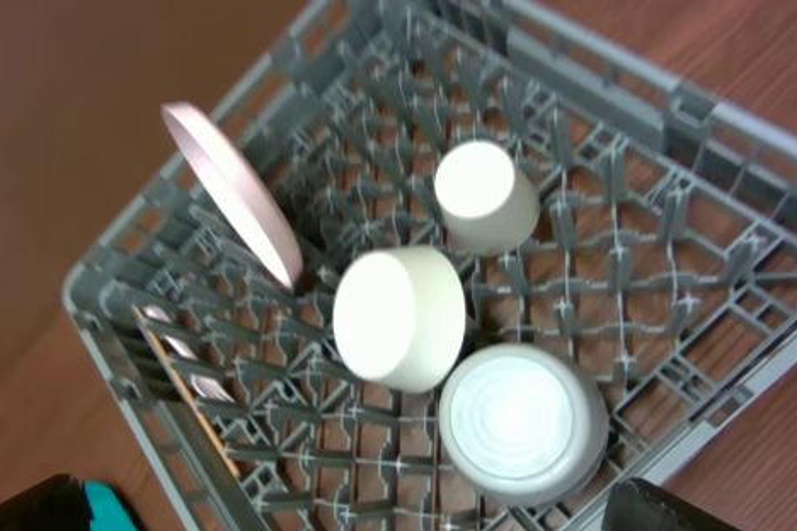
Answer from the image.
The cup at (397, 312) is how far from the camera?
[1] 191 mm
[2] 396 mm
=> 2
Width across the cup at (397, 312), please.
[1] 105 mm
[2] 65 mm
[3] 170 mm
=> 1
